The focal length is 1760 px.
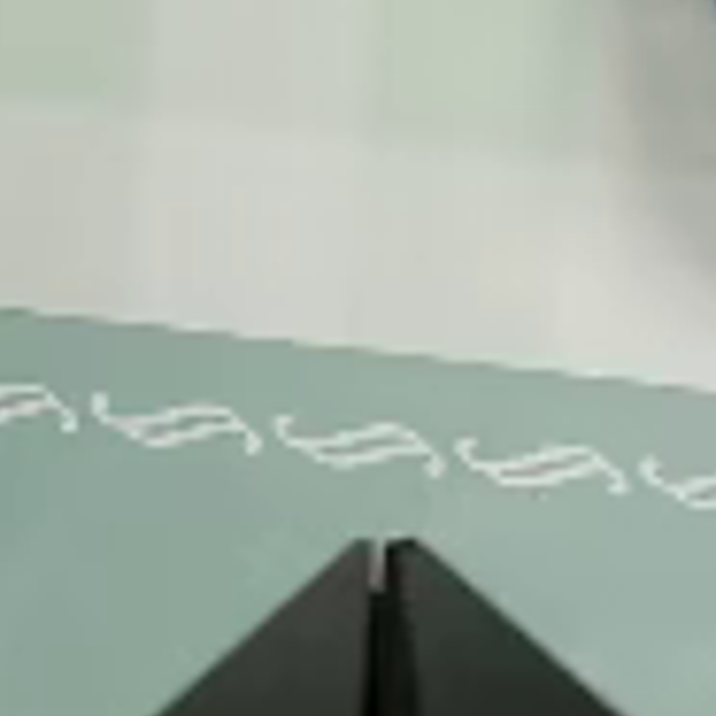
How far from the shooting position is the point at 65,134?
13.57 inches

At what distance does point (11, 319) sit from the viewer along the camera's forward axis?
1.166 ft

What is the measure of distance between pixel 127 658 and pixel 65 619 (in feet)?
0.050

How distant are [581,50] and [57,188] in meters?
0.106

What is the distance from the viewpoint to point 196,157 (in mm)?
344

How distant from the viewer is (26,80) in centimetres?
34.2

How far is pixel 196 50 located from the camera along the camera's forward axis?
339 millimetres

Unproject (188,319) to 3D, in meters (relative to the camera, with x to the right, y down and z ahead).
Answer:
(-0.034, -0.008, 0.353)

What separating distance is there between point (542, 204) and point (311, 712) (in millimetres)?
207

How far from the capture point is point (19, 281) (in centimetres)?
35.3

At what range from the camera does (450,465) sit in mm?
358

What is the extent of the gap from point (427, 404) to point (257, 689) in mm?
204

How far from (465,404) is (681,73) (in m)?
0.078

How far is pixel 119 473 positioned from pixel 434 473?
6.4 cm

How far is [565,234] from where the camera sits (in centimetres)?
34.4

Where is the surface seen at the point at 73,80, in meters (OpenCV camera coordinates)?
(-0.056, -0.054, 0.342)

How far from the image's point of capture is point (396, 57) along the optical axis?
13.25 inches

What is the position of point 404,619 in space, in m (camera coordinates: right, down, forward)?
(0.004, 0.025, 0.173)
